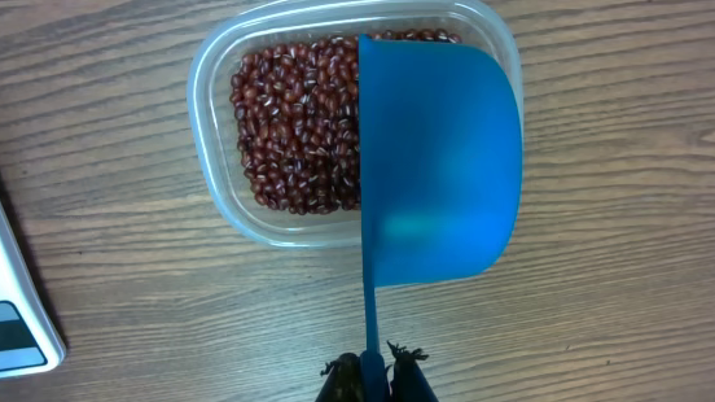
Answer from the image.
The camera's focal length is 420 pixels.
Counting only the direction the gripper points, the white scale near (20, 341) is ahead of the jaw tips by 14.6 centimeters.
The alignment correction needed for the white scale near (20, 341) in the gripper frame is 24.7 centimeters to the left and 11.6 centimeters down.
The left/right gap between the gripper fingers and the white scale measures 24.7 centimeters to the left.
